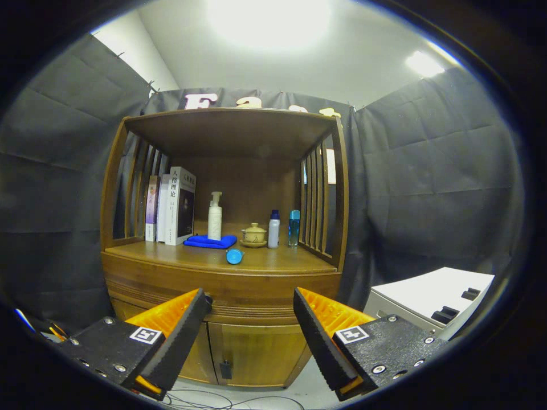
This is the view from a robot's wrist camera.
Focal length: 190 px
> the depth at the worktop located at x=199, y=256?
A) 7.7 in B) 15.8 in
B) 15.8 in
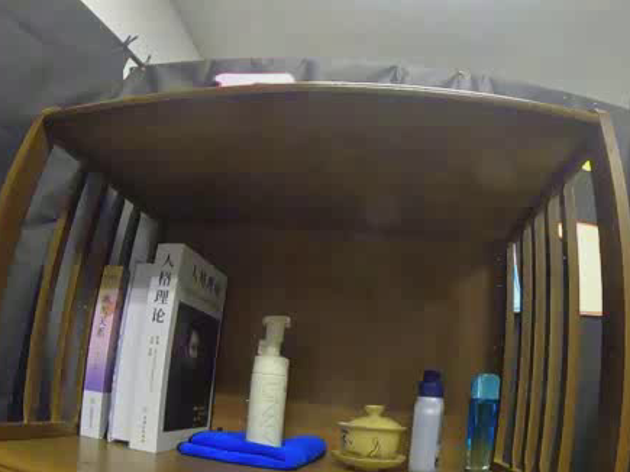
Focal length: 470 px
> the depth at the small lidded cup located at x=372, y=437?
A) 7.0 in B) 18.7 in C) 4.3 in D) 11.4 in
B) 18.7 in
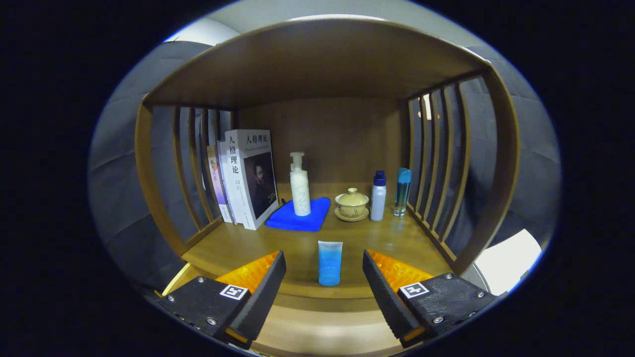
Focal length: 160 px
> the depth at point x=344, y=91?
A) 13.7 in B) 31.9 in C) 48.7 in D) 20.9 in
A) 13.7 in
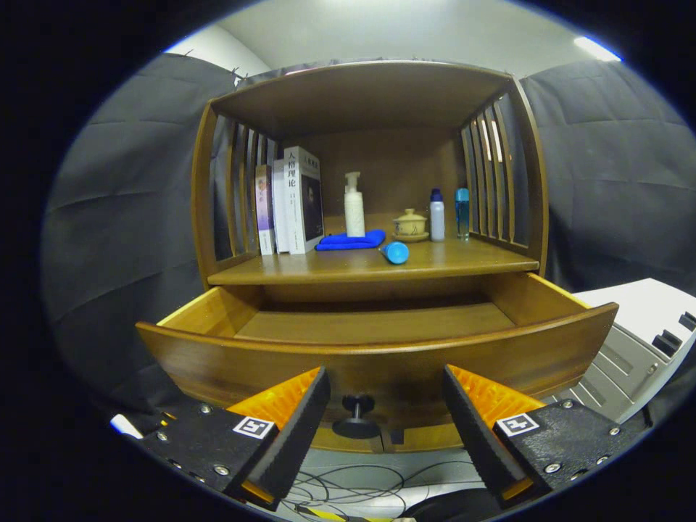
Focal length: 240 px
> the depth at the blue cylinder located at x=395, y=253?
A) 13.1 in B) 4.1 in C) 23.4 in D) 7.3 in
A) 13.1 in
